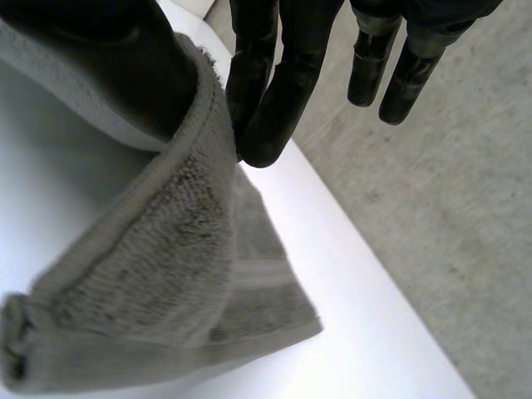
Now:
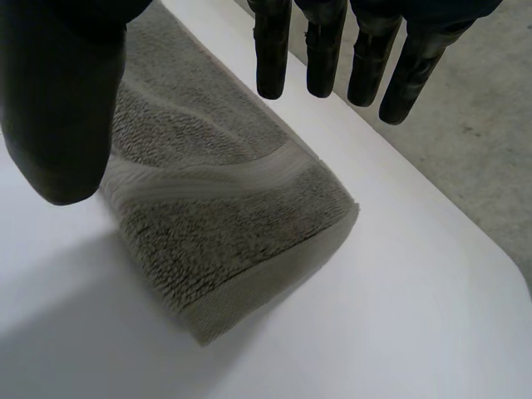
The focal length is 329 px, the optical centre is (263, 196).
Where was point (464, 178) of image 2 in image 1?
[446, 315]
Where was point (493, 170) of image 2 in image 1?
[473, 315]
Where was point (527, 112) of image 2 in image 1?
[508, 269]
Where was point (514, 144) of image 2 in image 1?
[495, 295]
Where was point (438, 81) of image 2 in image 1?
[431, 220]
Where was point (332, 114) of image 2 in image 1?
[330, 228]
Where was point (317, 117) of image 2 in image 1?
[314, 229]
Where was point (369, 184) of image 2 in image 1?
[343, 301]
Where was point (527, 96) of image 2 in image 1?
[508, 254]
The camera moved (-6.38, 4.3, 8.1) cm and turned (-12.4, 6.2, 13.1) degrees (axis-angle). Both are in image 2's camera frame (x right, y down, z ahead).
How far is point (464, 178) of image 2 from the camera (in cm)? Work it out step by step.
Match in image 1: (446, 315)
Lens distortion: small
Without the rotation = (446, 315) rotated by (12.4, -6.2, -13.1) degrees = (408, 200)
Disparity in x = 408 − 464 = -56 px
Pixels from centre = 408 − 263 = 145 px
Depth = (focal length × move right − pixels from centre × move ahead) ÷ disparity = (329 × (-6.38) − 145 × 8.1) ÷ (-56) = (-2099.02 − 1174.5) ÷ (-56) = -3273.52 ÷ (-56) = 58.5 cm
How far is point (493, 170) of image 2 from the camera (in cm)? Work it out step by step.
Match in image 1: (473, 315)
Lens distortion: small
Without the rotation = (473, 315) rotated by (12.4, -6.2, -13.1) degrees = (431, 194)
Disparity in x = 431 − 493 = -62 px
Pixels from centre = 431 − 263 = 168 px
Depth = (focal length × move right − pixels from centre × move ahead) ÷ disparity = (329 × (-6.38) − 168 × 8.1) ÷ (-62) = (-2099.02 − 1360.8) ÷ (-62) = -3459.82 ÷ (-62) = 55.8 cm
